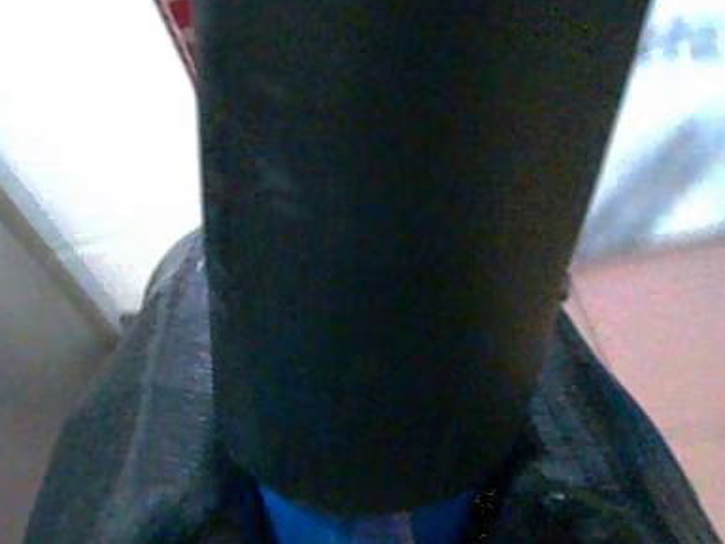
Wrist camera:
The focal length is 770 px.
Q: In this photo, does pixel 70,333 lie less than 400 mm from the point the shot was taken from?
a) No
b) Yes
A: a
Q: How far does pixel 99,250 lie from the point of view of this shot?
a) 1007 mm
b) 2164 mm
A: a
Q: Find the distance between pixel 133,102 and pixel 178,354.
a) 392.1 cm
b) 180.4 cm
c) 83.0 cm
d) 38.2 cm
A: c
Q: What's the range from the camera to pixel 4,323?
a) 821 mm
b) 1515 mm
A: a
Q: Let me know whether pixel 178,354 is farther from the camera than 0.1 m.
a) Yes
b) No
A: b
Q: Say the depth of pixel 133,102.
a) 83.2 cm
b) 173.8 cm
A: a
